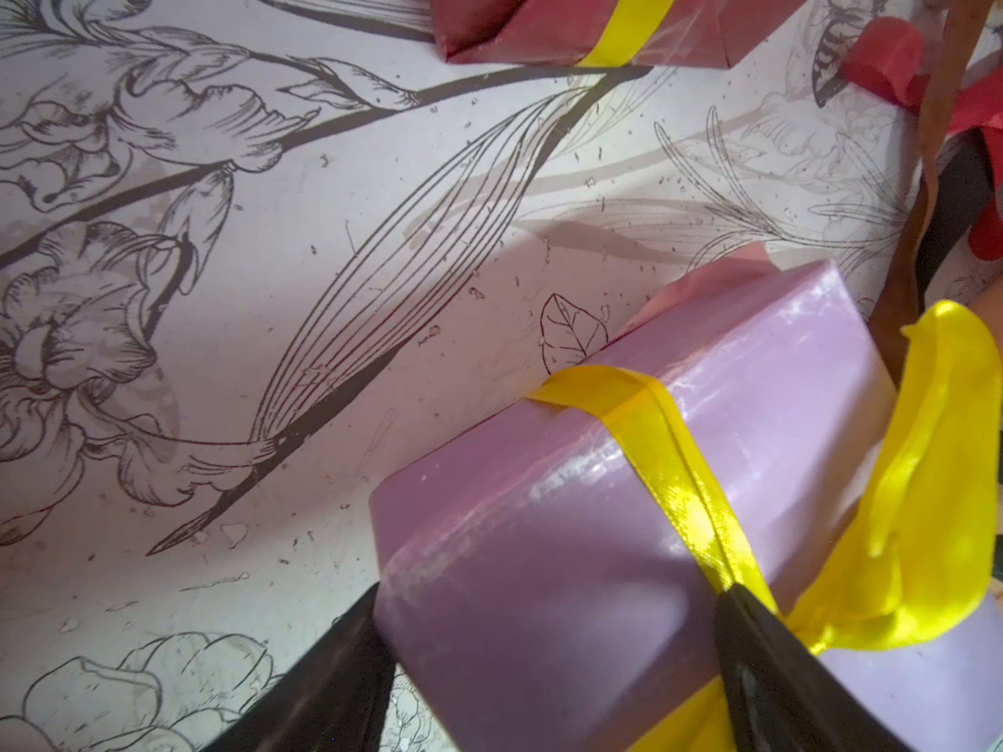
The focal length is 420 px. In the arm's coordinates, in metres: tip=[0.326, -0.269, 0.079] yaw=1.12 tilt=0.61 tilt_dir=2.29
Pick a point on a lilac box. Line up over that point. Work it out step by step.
Lilac box: at (545, 599)
Going straight down, the gripper lands at: (561, 606)
Gap right in the picture ~ -0.007 m
Gap up in the picture ~ 0.008 m
Picture right, in the arm's axes = (cos(yaw), sin(yaw)) = (cos(1.12), sin(1.12)) = (0.436, 0.900)
Picture up, in the arm's axes = (-sin(yaw), cos(yaw)) = (-0.900, 0.436)
Move = gap right * picture right + gap up * picture up = -0.007 * (0.436, 0.900) + 0.008 * (-0.900, 0.436) = (-0.010, -0.003) m
Goal = tip + move = (0.326, -0.269) + (-0.010, -0.003) = (0.316, -0.272) m
Length of the move = sqrt((-0.010)**2 + (-0.003)**2) = 0.010 m
Lined up to begin with (within 0.02 m)? 0.010 < 0.02, so yes
